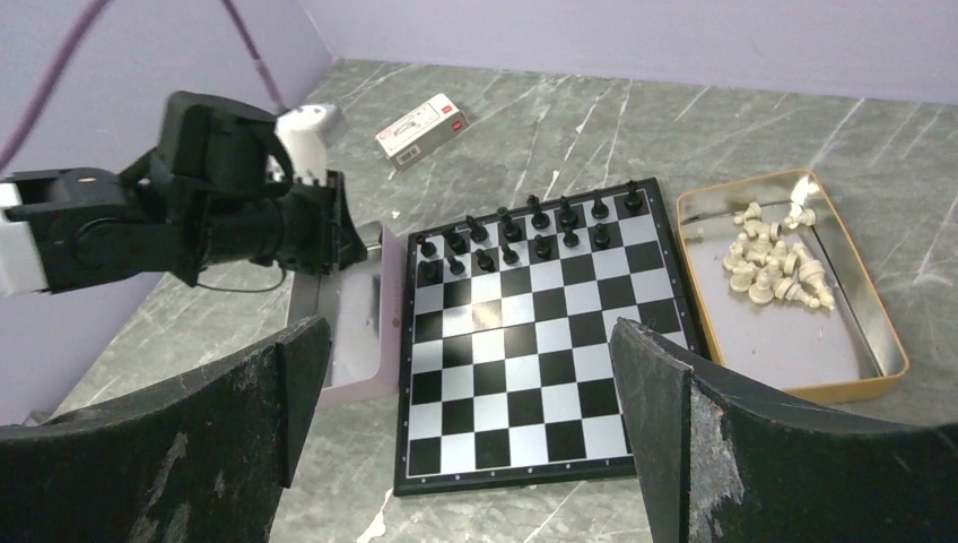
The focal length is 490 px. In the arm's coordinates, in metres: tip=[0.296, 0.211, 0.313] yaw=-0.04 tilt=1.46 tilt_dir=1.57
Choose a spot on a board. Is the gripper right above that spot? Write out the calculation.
Board: pixel (510, 406)
Spot straight below the gripper: (596, 492)
Gap right in the image ≈ -0.067 m
Gap up in the image ≈ 0.070 m
Image right, in the arm's axes = (cos(yaw), sin(yaw)) = (cos(-0.04), sin(-0.04)) = (0.999, -0.040)
Image up, in the arm's axes = (-sin(yaw), cos(yaw)) = (0.040, 0.999)
Move = gap right * image right + gap up * image up = -0.067 * (0.999, -0.040) + 0.070 * (0.040, 0.999) = (-0.064, 0.073) m
Target = tip + move = (0.296, 0.211) + (-0.064, 0.073) = (0.232, 0.284) m
Length of the move = sqrt((-0.064)^2 + 0.073^2) = 0.097 m
Lined up (within 0.02 m)? 0.097 >= 0.02, so no
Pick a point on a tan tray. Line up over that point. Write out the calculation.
Tan tray: pixel (826, 355)
Spot straight below the gripper: (596, 492)
Gap right in the image ≈ 0.193 m
Gap up in the image ≈ 0.091 m
Image right, in the arm's axes = (cos(yaw), sin(yaw)) = (cos(-0.04), sin(-0.04)) = (0.999, -0.040)
Image up, in the arm's axes = (-sin(yaw), cos(yaw)) = (0.040, 0.999)
Move = gap right * image right + gap up * image up = 0.193 * (0.999, -0.040) + 0.091 * (0.040, 0.999) = (0.196, 0.083) m
Target = tip + move = (0.296, 0.211) + (0.196, 0.083) = (0.492, 0.294) m
Length of the move = sqrt(0.196^2 + 0.083^2) = 0.213 m
Lined up already (within 0.02 m)? 0.213 >= 0.02, so no
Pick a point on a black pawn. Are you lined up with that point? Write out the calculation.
Black pawn: pixel (540, 220)
Spot straight below the gripper: (596, 492)
Gap right in the image ≈ -0.026 m
Gap up in the image ≈ 0.261 m
Image right, in the arm's axes = (cos(yaw), sin(yaw)) = (cos(-0.04), sin(-0.04)) = (0.999, -0.040)
Image up, in the arm's axes = (-sin(yaw), cos(yaw)) = (0.040, 0.999)
Move = gap right * image right + gap up * image up = -0.026 * (0.999, -0.040) + 0.261 * (0.040, 0.999) = (-0.016, 0.262) m
Target = tip + move = (0.296, 0.211) + (-0.016, 0.262) = (0.280, 0.473) m
Length of the move = sqrt((-0.016)^2 + 0.262^2) = 0.262 m
Lined up (within 0.02 m)? 0.262 >= 0.02, so no
